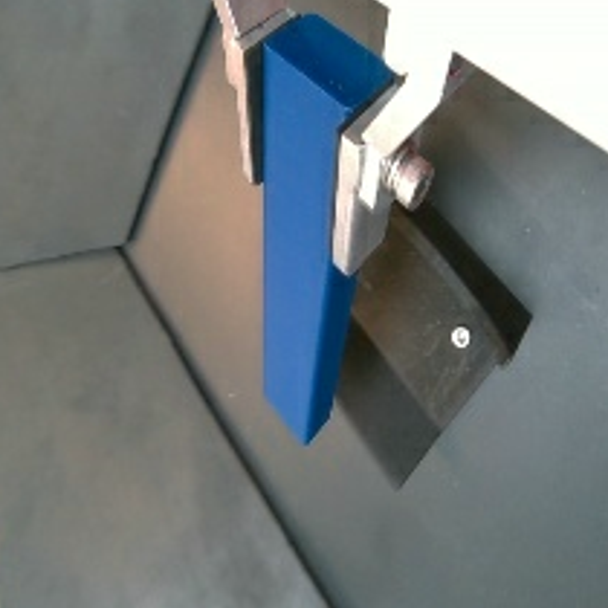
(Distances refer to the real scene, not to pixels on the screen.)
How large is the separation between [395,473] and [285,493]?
0.416 feet

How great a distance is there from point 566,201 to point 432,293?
8.1cm

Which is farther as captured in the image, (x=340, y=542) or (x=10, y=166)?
(x=10, y=166)

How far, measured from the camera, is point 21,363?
416mm

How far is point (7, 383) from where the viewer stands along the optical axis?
410mm

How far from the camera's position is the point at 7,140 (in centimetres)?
38.6

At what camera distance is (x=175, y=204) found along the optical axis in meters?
0.407

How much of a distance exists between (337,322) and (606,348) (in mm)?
165

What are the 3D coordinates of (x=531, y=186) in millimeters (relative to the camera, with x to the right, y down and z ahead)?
(128, -50, 255)

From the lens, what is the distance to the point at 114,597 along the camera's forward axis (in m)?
0.358

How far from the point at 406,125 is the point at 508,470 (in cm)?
23.1

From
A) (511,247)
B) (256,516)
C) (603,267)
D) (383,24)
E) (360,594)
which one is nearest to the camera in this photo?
(603,267)

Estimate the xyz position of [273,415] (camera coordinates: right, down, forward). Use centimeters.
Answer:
(-2.5, 6.9, 37.4)

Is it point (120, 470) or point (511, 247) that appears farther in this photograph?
point (120, 470)

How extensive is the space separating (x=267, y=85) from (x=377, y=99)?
0.034 m

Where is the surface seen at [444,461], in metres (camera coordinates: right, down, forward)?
(0.092, 0.078, 0.302)

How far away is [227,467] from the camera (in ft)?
1.265

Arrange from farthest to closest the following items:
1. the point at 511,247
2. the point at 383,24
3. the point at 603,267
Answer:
the point at 383,24, the point at 511,247, the point at 603,267

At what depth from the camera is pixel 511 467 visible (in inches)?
11.02

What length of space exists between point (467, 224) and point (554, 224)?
0.046 meters

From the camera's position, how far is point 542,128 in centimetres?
24.8

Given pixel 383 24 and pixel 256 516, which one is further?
pixel 256 516

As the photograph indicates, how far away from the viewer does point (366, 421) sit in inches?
11.50
